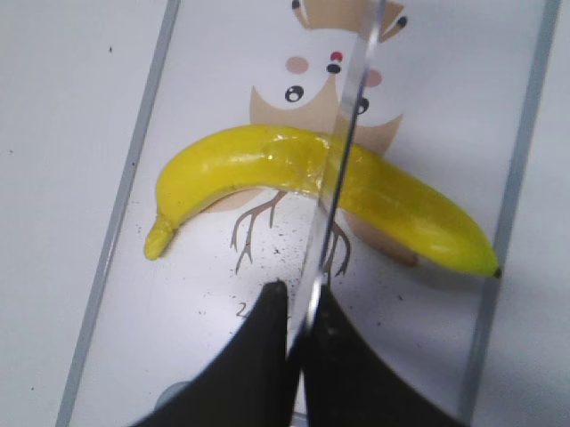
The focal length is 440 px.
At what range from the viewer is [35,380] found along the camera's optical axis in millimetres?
270

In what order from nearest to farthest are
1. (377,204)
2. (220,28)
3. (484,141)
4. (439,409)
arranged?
(439,409) < (377,204) < (484,141) < (220,28)

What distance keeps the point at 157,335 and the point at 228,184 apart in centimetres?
10.2

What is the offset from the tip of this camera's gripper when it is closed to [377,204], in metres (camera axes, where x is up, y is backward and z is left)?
(0.031, -0.096, -0.042)

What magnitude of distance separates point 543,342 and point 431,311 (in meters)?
0.062

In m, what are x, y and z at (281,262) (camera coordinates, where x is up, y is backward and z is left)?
(-0.036, -0.249, 0.003)

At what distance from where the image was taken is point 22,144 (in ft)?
0.925

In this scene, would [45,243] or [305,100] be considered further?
[45,243]

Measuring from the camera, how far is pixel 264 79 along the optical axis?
0.849 ft

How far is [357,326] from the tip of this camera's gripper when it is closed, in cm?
13.3

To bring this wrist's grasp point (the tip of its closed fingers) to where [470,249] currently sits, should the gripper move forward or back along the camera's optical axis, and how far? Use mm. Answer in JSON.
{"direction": "forward", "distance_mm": 91}

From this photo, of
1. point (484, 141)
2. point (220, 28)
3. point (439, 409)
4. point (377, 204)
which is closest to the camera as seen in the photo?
point (439, 409)

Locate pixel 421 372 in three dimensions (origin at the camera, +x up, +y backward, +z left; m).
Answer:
(-0.093, -0.237, -0.072)

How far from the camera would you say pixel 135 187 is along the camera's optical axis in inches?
10.46

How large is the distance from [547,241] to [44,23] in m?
0.331

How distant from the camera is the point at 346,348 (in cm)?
8.5

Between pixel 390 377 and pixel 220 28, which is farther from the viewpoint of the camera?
pixel 220 28

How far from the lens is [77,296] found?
270 millimetres

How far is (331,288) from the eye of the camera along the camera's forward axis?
24.5 cm

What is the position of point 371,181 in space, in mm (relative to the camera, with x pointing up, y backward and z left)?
(9, -216, -42)

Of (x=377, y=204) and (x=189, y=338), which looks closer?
(x=377, y=204)

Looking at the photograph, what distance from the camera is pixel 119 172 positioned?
27.1 cm

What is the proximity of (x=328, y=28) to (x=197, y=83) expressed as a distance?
0.276ft

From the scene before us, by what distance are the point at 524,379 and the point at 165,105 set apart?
256 millimetres

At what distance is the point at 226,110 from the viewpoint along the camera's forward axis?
261 millimetres

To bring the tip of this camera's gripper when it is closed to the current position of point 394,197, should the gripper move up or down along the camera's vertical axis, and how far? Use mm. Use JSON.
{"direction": "up", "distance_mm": 34}

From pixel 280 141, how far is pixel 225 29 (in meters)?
0.091
